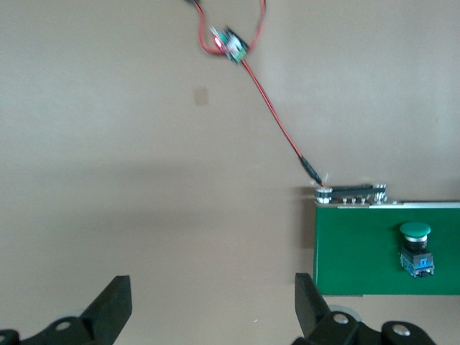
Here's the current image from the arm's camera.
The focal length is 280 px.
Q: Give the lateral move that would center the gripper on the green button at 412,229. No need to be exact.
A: right by 11 in
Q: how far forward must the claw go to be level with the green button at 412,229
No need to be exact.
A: about 10 in
